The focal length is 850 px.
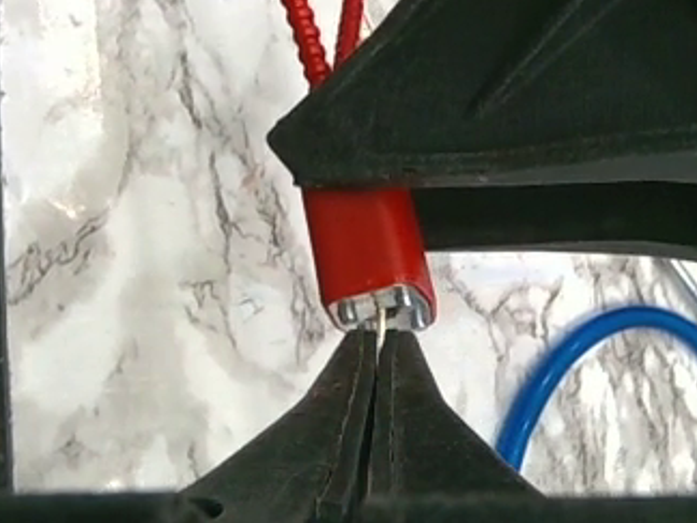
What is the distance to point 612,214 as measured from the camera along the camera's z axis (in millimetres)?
165

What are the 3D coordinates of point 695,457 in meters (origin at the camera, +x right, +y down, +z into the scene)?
(0.186, 0.105, 0.440)

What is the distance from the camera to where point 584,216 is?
0.546ft

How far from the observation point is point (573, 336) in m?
0.40

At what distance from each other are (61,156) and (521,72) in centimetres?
21.9

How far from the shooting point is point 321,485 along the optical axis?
0.08 metres

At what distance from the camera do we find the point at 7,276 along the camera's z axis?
29.9 cm

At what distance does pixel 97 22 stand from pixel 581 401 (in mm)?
275

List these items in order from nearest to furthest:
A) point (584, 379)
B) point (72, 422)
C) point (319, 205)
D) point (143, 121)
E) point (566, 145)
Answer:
point (566, 145)
point (319, 205)
point (72, 422)
point (143, 121)
point (584, 379)

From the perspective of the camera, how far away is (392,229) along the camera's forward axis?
0.479 feet

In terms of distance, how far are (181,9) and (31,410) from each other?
0.527ft

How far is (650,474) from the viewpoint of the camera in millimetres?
424

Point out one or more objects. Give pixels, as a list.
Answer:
- blue cable lock [633,319]

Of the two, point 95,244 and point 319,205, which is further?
point 95,244

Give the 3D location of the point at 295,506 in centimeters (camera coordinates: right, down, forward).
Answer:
(-0.5, 2.2, 7.6)

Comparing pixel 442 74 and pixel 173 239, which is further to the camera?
pixel 173 239

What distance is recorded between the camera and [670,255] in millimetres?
169

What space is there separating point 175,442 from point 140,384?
0.03m
